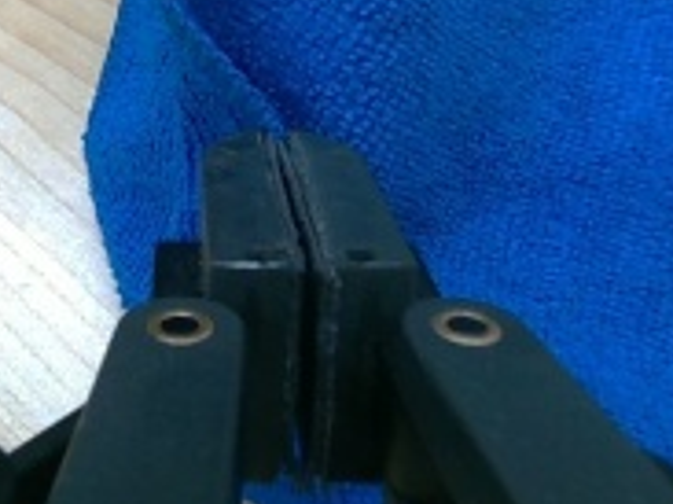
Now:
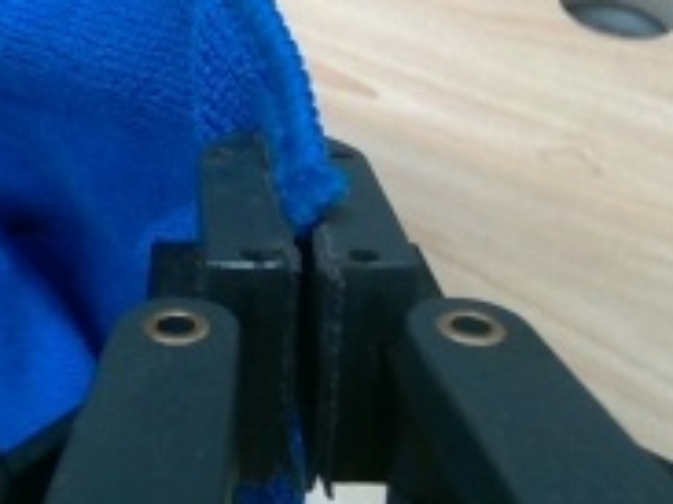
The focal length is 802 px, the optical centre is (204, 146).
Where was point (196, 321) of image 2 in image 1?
on the gripper
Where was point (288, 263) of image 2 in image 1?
on the gripper
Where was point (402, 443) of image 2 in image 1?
on the gripper
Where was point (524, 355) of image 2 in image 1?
on the gripper
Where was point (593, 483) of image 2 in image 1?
on the gripper
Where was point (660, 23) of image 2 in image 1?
out of view
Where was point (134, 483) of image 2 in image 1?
on the gripper
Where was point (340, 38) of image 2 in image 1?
out of view
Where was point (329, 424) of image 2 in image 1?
on the gripper
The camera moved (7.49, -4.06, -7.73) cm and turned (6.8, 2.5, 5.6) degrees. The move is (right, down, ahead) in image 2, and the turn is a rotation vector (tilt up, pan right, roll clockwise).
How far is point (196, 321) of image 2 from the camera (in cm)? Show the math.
In image 1: it moves with the camera, so can't triangulate
Depth ≈ 7.0 cm
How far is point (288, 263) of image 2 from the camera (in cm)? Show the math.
In image 1: it moves with the camera, so can't triangulate
Depth ≈ 7.7 cm
